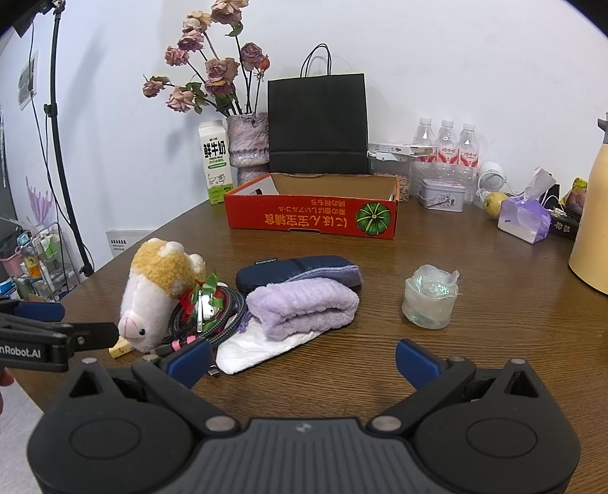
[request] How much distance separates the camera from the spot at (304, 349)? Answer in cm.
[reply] approx. 26.3 centimeters
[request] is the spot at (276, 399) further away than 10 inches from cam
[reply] no
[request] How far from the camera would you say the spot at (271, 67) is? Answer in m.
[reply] approx. 0.659 meters
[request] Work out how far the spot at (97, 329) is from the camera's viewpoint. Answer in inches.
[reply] approx. 5.9 inches
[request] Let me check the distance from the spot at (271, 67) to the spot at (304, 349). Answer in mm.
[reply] approx. 789 millimeters
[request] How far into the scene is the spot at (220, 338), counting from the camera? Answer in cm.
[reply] approx. 25.1 centimeters
